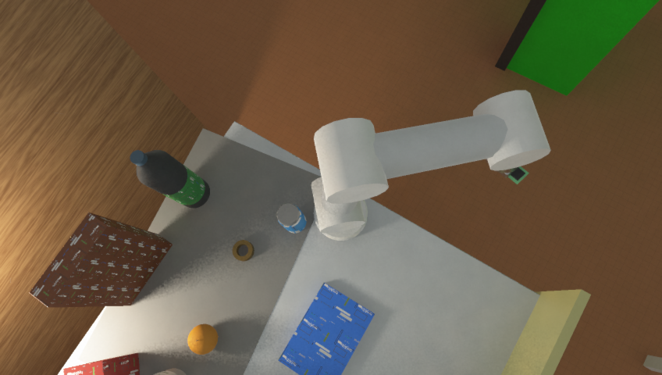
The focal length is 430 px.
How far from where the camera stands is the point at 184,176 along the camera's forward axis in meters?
1.027

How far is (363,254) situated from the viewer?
1114mm

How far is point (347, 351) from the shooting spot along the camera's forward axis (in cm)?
104.3

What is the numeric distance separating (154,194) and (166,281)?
616mm

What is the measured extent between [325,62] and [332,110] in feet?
0.845

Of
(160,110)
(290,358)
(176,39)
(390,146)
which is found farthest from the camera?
(176,39)

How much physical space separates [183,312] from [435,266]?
0.663 m

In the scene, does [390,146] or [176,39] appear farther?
[176,39]

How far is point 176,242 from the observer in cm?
116.3

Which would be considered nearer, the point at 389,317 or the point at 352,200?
the point at 352,200

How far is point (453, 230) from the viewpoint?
1805 millimetres

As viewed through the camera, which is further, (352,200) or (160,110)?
(160,110)

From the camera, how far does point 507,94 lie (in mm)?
774

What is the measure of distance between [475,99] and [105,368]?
5.665 ft

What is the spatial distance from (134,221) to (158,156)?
80.5 cm

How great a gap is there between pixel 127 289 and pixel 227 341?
0.925 ft

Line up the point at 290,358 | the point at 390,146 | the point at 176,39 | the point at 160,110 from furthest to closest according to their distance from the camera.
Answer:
the point at 176,39, the point at 160,110, the point at 290,358, the point at 390,146

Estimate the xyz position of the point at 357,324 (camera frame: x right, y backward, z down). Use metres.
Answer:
(0.065, -1.058, 0.339)

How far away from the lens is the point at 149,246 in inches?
41.68

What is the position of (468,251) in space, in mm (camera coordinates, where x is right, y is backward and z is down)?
(571, -1778, 268)

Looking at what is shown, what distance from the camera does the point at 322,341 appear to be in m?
1.055

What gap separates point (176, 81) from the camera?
210.4 cm

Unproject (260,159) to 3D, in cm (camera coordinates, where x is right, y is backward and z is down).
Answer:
(-19.9, -120.5, -7.8)
